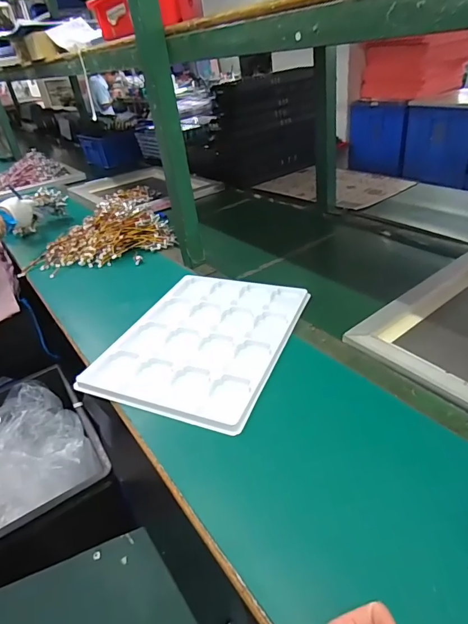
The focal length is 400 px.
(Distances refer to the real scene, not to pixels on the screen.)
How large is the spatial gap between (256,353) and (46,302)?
0.53 meters

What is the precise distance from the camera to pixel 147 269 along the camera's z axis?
0.98 meters

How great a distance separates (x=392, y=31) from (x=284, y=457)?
0.48 m

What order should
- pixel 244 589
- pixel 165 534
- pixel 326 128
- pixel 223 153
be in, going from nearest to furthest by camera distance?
1. pixel 244 589
2. pixel 165 534
3. pixel 326 128
4. pixel 223 153

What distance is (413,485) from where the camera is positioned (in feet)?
1.41

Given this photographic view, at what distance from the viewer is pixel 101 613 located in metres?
0.63

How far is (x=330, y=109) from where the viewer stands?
1009 mm

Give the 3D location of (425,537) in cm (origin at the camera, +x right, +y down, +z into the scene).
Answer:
(19.1, 22.5, 39.7)

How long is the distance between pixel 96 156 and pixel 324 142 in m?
1.43

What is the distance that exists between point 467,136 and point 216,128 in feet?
5.59

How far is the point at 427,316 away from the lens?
0.70 meters

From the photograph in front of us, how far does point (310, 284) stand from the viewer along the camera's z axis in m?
0.85

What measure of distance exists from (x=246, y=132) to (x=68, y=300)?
884 millimetres

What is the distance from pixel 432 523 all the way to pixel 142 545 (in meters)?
0.50

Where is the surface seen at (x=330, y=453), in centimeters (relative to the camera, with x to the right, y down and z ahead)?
(11.7, 17.2, 48.4)

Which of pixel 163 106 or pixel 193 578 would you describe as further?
pixel 163 106

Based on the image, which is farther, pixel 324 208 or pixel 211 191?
pixel 211 191

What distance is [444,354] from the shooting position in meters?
0.63

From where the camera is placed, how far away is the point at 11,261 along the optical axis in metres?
1.21

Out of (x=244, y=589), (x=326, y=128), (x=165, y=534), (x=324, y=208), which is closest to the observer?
(x=244, y=589)

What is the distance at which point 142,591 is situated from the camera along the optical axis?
2.095 feet

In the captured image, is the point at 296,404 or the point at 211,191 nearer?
the point at 296,404

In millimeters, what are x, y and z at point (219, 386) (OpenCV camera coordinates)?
(-21, 112, 594)
